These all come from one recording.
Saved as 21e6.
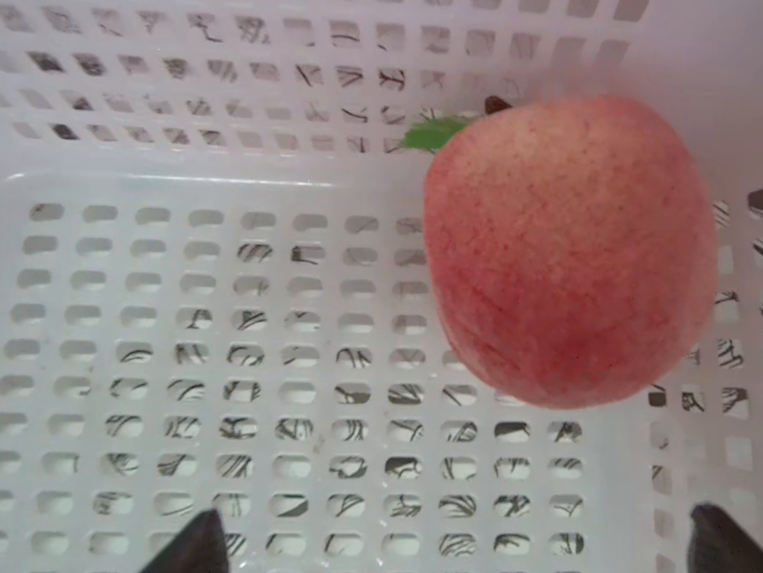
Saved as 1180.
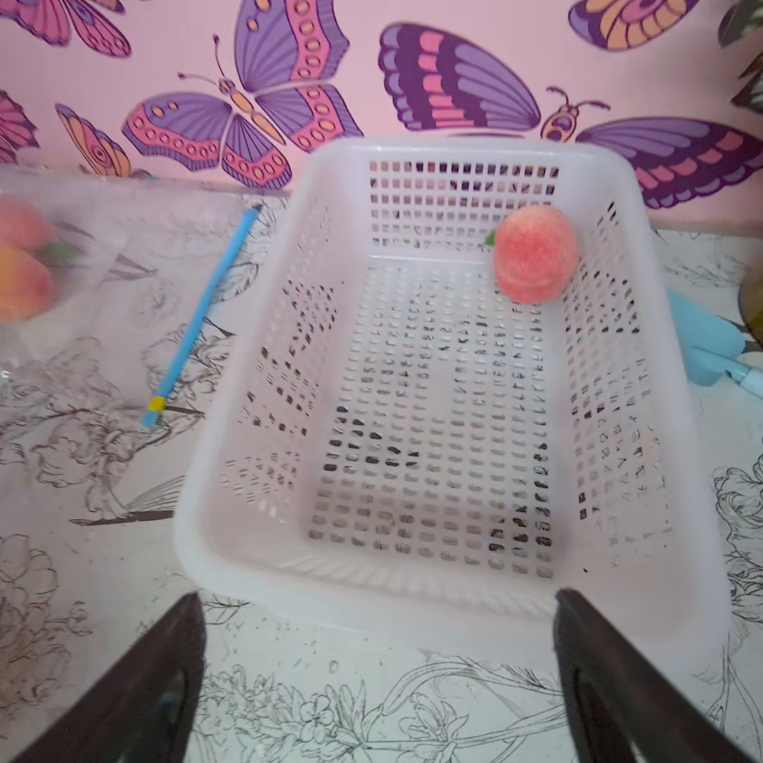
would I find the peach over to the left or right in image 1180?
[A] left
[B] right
A
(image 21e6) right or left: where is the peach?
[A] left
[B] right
B
